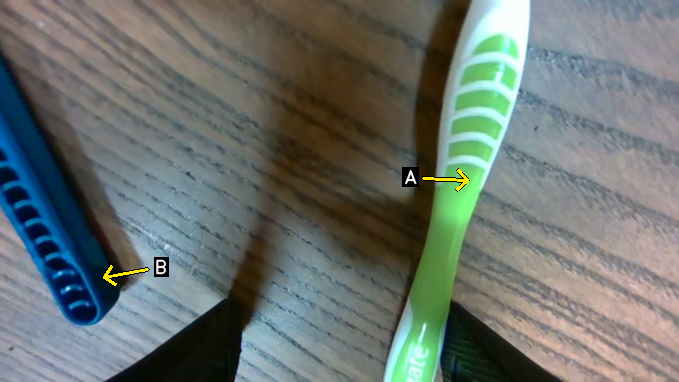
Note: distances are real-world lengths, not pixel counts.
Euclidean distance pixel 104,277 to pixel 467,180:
9.2 centimeters
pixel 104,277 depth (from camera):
8.7 centimeters
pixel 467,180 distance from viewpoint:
7.5 centimeters
